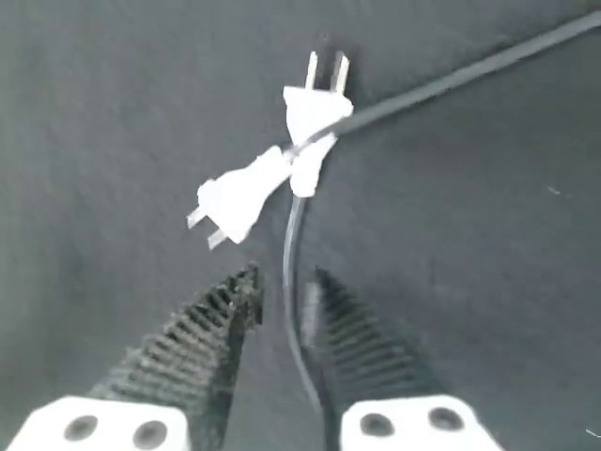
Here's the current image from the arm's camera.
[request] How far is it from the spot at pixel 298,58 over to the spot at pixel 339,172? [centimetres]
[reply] 4.7 cm.
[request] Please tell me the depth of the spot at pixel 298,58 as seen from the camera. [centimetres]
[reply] 16.3 cm.
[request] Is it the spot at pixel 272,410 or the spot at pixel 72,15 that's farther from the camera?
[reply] The spot at pixel 272,410.
